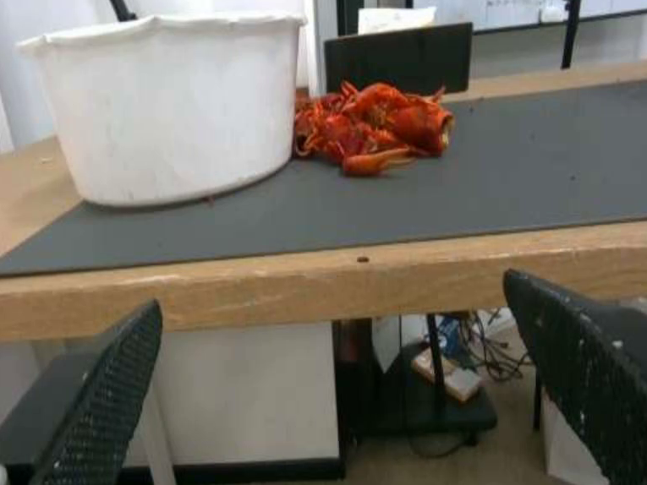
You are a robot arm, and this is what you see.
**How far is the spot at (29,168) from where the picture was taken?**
About 47.9 cm.

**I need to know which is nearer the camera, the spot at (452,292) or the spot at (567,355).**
That's the spot at (567,355).

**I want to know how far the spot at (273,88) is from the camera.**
Roughly 30.5 cm.

